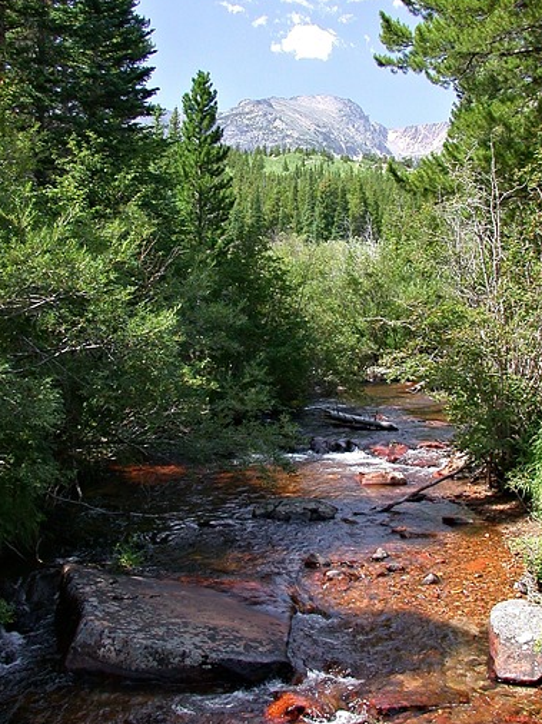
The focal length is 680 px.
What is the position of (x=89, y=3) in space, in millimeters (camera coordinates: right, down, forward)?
(-5086, -10045, 18925)

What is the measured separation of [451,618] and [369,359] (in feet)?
64.7

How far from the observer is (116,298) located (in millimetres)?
7826

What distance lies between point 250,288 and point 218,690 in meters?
14.4

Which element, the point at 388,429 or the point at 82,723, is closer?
the point at 82,723

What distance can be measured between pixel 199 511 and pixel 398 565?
12.2ft

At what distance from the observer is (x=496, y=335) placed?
32.6 feet

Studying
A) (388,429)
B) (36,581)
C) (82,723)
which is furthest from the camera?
(388,429)

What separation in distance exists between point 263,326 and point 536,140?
1050 centimetres

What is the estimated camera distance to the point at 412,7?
11.4 metres

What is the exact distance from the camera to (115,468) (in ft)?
41.9

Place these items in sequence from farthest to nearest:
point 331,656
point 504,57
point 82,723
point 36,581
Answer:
point 504,57 > point 36,581 > point 331,656 > point 82,723

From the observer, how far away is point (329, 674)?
610 centimetres

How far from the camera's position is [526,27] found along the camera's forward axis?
9.41 metres

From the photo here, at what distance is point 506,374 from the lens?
1011 cm

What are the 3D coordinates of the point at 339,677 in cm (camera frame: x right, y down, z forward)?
(61, 279, 604)

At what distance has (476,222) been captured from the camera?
10.7m

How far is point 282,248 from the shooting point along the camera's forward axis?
4429cm

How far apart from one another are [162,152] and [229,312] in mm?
9567

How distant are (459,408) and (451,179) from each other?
3962 millimetres

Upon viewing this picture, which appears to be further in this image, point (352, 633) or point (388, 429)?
point (388, 429)

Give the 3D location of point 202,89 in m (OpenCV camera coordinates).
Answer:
(-3.98, -15.83, 39.13)

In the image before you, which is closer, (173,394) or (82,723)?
(82,723)
